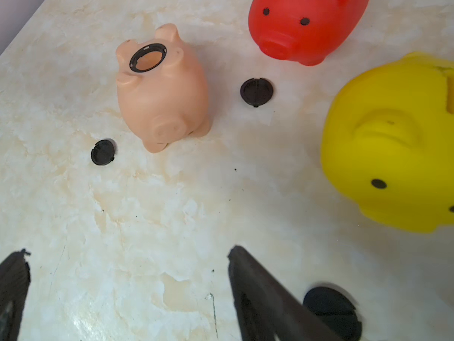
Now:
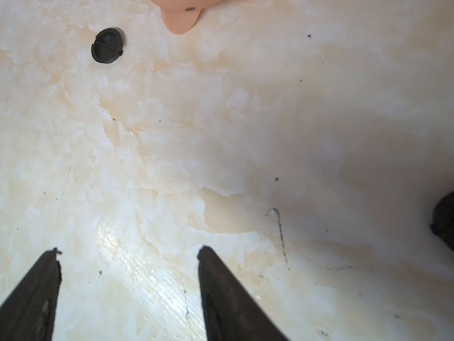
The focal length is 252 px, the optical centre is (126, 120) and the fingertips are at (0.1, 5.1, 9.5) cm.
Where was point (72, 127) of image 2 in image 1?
[70, 212]
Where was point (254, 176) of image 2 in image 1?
[198, 267]
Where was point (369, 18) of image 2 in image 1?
[269, 164]
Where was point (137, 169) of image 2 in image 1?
[117, 253]
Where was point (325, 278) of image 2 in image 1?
out of view
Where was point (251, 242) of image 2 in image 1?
[194, 320]
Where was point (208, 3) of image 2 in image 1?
[172, 140]
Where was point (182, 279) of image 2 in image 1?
out of view
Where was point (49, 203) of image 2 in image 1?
[44, 277]
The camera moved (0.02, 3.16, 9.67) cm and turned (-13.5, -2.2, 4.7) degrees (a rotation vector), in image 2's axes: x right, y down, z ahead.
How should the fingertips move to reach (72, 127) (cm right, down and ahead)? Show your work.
In image 1: (70, 212)
Lens distortion: small, but non-square pixels can throw off triangulation
Estimated depth ≈ 26.4 cm
Right of the camera = (x - centre x) · depth / focal length = (72 - 126) · 26.4 / 252 = -5.7 cm
Down from the camera = (y - centre y) · depth / focal length = (127 - 120) · 26.4 / 252 = 0.7 cm
From the fingertips = (right, down, depth) - fingertips = (-5.7, 0.7, 26.4) - (0.1, 5.1, 9.5) = (-5.8, -4.4, 16.9) cm
Between the fingers? no
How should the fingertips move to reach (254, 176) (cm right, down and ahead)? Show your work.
In image 1: (198, 267)
Lens distortion: small
With the camera's turn undone = (198, 267) rotated by (13.5, 2.2, -4.7) degrees = (210, 191)
Parallax in x = 210 - 254 = -44 px
Pixels from centre = 210 - 126 = 84 px
Depth = (focal length · move right - pixels from centre · move ahead) / parallax = (252 · 0.02 - 84 · 9.67) / (-44) = (5.04 - 812.28) / (-44) = -807.24 / (-44) = 18.3 cm
Right of the camera ≈ 9.3 cm
Down from the camera ≈ 3.8 cm
From the fingertips = (right, down, depth) - fingertips = (9.3, 3.8, 18.3) - (0.1, 5.1, 9.5) = (9.2, -1.3, 8.8) cm
Between the fingers? no
